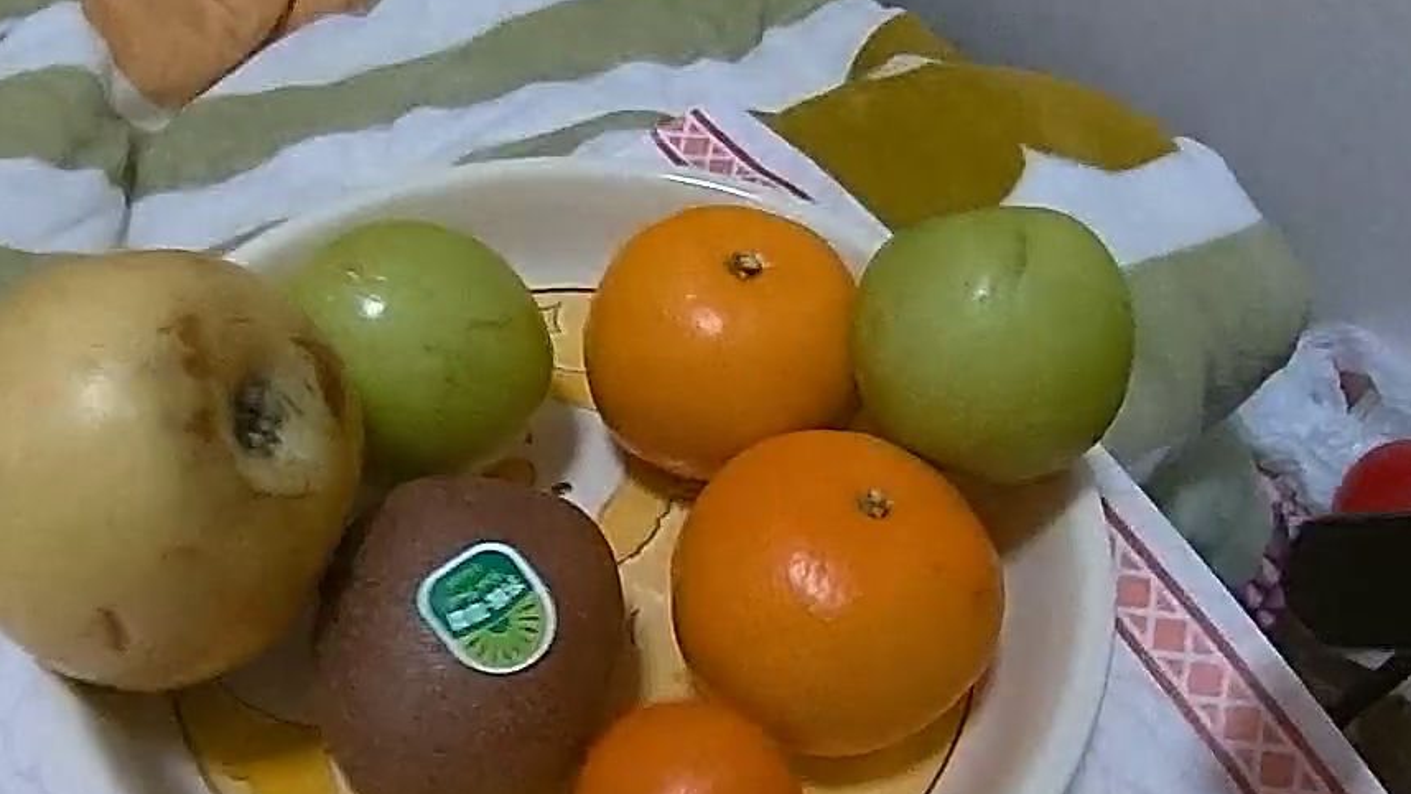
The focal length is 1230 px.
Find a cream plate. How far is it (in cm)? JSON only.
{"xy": [1071, 626], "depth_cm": 20.7}
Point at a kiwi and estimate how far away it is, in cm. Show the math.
Pixel: (471, 659)
Endpoints: (317, 624), (611, 691)
Size in the image = sqrt((611 - 317)^2 + (691 - 624)^2) = 302 px
Real size ≈ 4.8 cm
Distance from the camera = focal length * real size / size in the image = 1230 * 4.8 / 302 = 19.5 cm
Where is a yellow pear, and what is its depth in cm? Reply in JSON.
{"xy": [137, 467], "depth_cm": 16.2}
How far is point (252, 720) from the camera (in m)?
0.220
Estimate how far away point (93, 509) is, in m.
0.162
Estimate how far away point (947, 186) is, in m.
0.478
